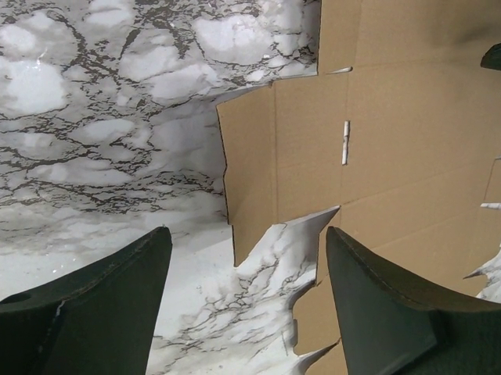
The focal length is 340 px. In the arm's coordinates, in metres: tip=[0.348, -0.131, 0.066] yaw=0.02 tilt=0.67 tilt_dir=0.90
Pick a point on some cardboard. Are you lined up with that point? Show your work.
Cardboard: pixel (434, 113)
Going straight down, the gripper lands at: (209, 195)
Offset right in the picture ≈ 0.174 m
Offset up in the picture ≈ 0.035 m
Picture right, in the arm's axes = (cos(yaw), sin(yaw)) = (cos(0.02), sin(0.02)) = (1.000, 0.020)
Picture up, in the arm's axes = (-sin(yaw), cos(yaw)) = (-0.020, 1.000)
Move = offset right × picture right + offset up × picture up = 0.174 × (1.000, 0.020) + 0.035 × (-0.020, 1.000) = (0.173, 0.038) m
New position = tip + move = (0.348, -0.131) + (0.173, 0.038) = (0.521, -0.093) m
Distance to move = √(0.173² + 0.038²) = 0.177 m
Lined up (within 0.02 m)? 0.177 ≥ 0.02, so no
